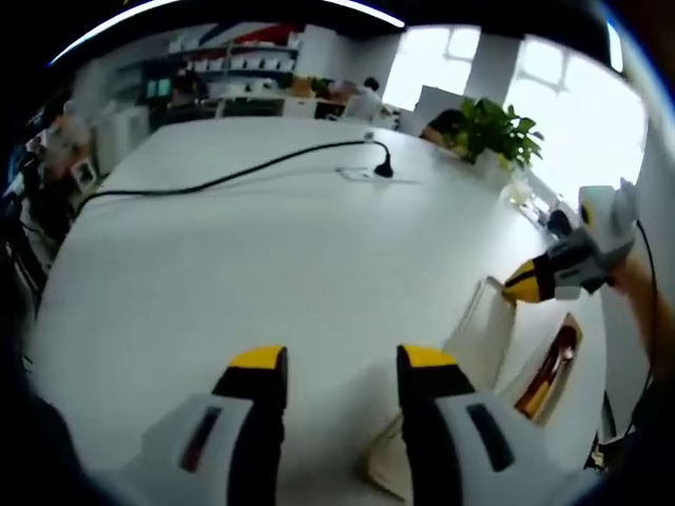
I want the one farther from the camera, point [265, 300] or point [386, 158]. point [386, 158]
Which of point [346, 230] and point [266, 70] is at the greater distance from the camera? point [266, 70]
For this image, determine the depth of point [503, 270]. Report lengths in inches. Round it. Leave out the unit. 10
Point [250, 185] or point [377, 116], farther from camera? point [377, 116]
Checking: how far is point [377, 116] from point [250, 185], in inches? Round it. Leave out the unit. 103
